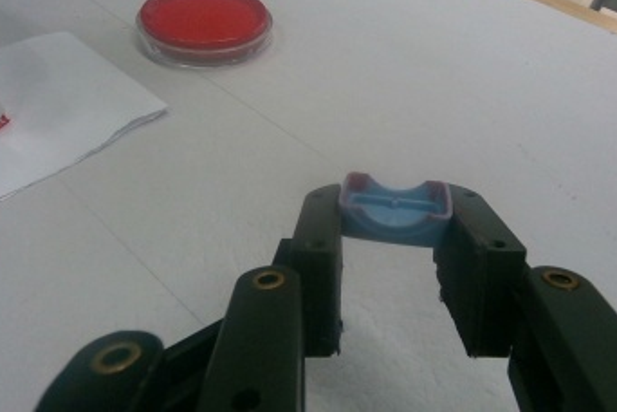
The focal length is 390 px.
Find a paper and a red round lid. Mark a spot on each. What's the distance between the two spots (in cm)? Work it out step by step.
Paper: pixel (74, 103), depth ≈ 18.9 cm
Red round lid: pixel (193, 17), depth ≈ 23.9 cm
Offset in the image plane ≈ 7.5 cm
Depth offset = 23.9 - 18.9 = 5.0 cm
Straight-line distance = √(offset in the image plane² + depth offset²) = √(7.5² + 5.0²) = 9.0 cm
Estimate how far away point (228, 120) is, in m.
0.204
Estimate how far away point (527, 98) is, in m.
0.255
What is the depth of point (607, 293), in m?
0.166
